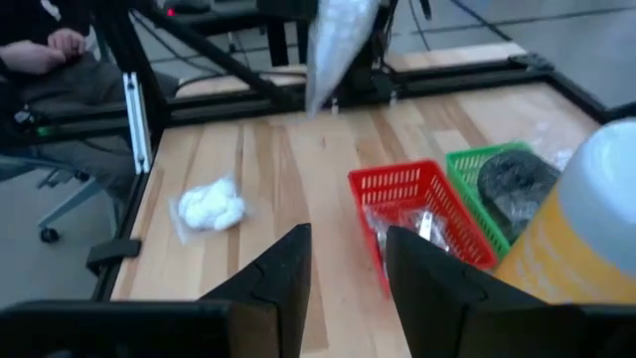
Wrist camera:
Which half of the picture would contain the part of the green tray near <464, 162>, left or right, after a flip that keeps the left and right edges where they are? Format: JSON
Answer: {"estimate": "right"}
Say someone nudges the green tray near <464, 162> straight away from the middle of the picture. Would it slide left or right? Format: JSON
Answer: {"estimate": "right"}
